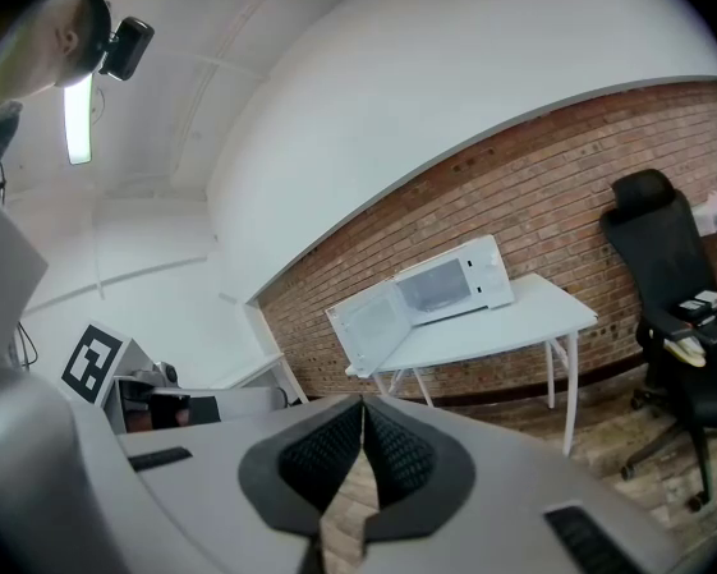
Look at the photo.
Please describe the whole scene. This is a tilted, wide-angle view of a room with a brick and white wall, seen from behind a black gripper. A white microwave with its door open sits on a white table, and a black office chair stands to the right. On the left are a cube with a black and white marker and, higher up, part of a person's head near a ceiling light.
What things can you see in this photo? I can see a microwave, a white table, a black office chair, a brick wall, a black gripper, a cube with a black and white marker, and part of a person's head.
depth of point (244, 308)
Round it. The distance between the lens and point (244, 308) is 7 feet.
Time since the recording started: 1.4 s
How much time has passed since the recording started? 1.4 seconds have passed since the recording started.
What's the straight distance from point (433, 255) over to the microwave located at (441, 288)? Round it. The distance separating point (433, 255) and the microwave located at (441, 288) is roughly 1 foot.
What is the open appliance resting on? A white table.
